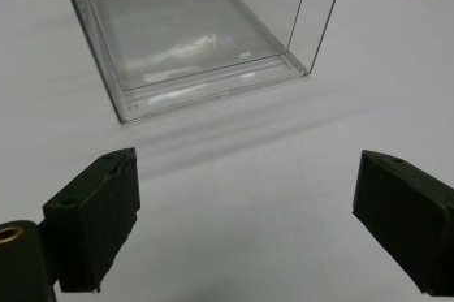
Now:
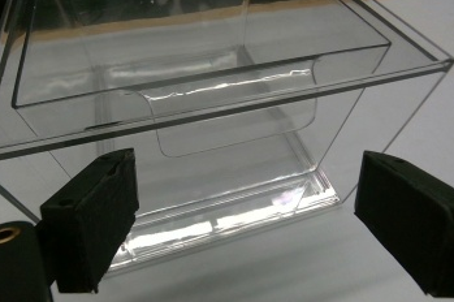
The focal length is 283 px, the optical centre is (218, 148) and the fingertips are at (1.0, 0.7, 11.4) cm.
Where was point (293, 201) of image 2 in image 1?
[270, 74]
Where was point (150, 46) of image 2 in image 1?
out of view
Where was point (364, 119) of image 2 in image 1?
out of view
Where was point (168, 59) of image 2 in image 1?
out of view
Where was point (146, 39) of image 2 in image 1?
out of view
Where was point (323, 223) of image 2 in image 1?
[294, 88]
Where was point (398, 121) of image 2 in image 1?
out of view
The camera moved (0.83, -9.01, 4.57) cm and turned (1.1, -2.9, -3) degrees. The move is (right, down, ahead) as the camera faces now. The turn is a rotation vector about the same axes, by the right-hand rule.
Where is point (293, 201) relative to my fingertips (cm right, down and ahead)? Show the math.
Match in image 1: (270, 74)
Lens distortion: small
Corrected for the turn = (270, 74) rotated by (-1.1, 2.9, 3) degrees = (288, 82)
Shift in y = 82 - 201 = -119 px
Pixels from centre = 82 - 148 = -66 px
Depth = (focal length * move down - pixels from centre * move ahead) / shift = (283 * (-9.01) - (-66) * 4.57) / (-119) = (-2549.83 - (-301.62)) / (-119) = -2248.21 / (-119) = 18.9 cm
Right of the camera = (x - centre x) * depth / focal length = (293 - 218) * 18.9 / 283 = 5.0 cm
Down from the camera = (y - centre y) * depth / focal length = (201 - 148) * 18.9 / 283 = 3.5 cm
Offset = (right, down, depth) - fingertips = (5.0, 3.5, 18.9) - (1.0, 0.7, 11.4) = (4.0, 2.8, 7.5) cm
If I closed now, would that point be between the fingertips? no
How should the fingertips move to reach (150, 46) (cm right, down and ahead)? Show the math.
Match in image 1: out of view, so can't triangulate
Depth ~ 26.3 cm
Right of the camera = (x - centre x) * depth / focal length = (150 - 218) * 26.3 / 283 = -6.3 cm
Down from the camera = (y - centre y) * depth / focal length = (46 - 148) * 26.3 / 283 = -9.5 cm
Offset = (right, down, depth) - fingertips = (-6.3, -9.5, 26.3) - (1.0, 0.7, 11.4) = (-7.3, -10.2, 14.9) cm
If I closed now, would that point be between the fingertips? no
